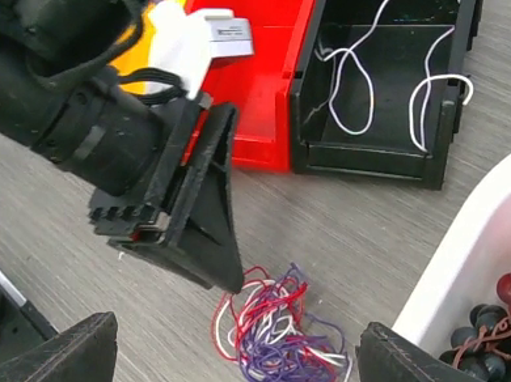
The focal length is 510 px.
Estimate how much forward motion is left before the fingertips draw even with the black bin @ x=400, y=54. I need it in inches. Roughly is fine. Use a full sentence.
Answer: Measured along the approach axis, the fingertips are short of the black bin @ x=400, y=54 by 14 in.
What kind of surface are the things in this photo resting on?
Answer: They are resting on a grey surface with a wood-grain look.
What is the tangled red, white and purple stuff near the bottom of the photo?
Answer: A pile of thin strings or cords
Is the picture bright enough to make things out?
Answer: Yes, the scene is evenly lit and the main objects are easy to make out.
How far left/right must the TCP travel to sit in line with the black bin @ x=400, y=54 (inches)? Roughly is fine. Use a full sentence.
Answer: The horizontal offset in the image from the tool tip to the black bin @ x=400, y=54 is 5 in right.
